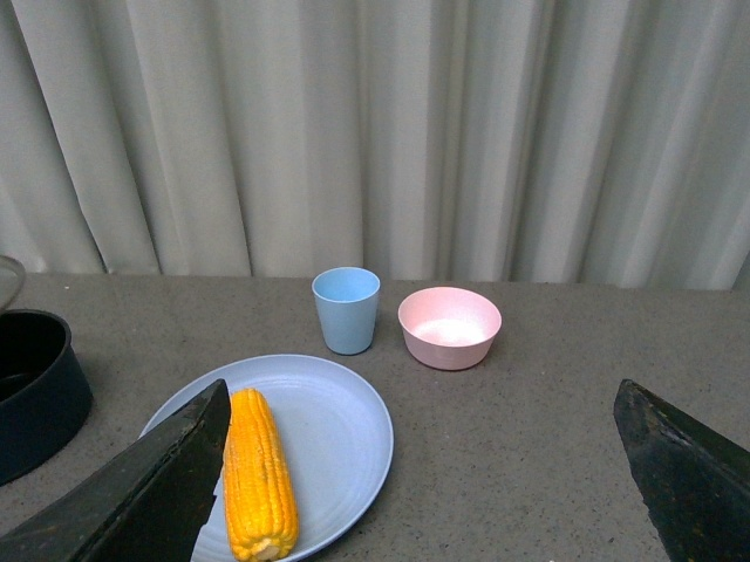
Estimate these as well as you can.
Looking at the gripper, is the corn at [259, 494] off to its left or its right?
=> left
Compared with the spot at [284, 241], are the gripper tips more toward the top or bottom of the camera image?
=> bottom
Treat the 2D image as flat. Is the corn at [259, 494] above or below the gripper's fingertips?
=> below
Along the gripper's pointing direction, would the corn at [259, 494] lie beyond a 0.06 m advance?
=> yes
